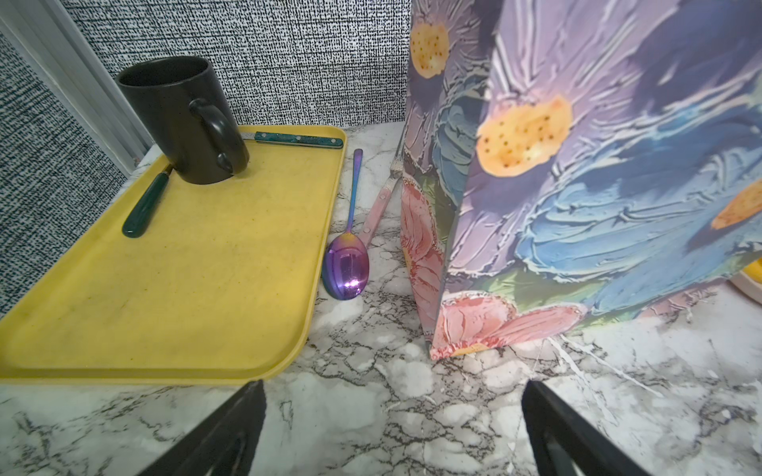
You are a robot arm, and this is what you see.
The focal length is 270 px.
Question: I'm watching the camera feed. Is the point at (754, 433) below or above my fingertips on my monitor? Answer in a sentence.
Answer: In the camera image, the point at (754, 433) is below the fingertips.

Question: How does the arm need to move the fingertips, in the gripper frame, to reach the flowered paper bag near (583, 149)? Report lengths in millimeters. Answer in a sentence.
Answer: The move that takes the tool tip to the flowered paper bag, in its own frame, is 60 mm to the right, 75 mm up and 23 mm forward.

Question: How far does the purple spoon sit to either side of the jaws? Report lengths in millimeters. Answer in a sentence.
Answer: Laterally, the purple spoon lies away from the gripper tips by 35 mm to the left.

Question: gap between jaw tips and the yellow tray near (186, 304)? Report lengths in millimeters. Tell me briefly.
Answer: Distance from the fingertips to the yellow tray: 193 mm.

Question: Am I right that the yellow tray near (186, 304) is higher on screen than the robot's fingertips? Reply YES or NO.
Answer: YES.

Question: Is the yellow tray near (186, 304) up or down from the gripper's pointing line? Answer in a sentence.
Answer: In the end effector's frame, the vertical direction toward the yellow tray near (186, 304) is down.

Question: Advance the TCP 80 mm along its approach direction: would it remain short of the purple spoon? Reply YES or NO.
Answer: YES

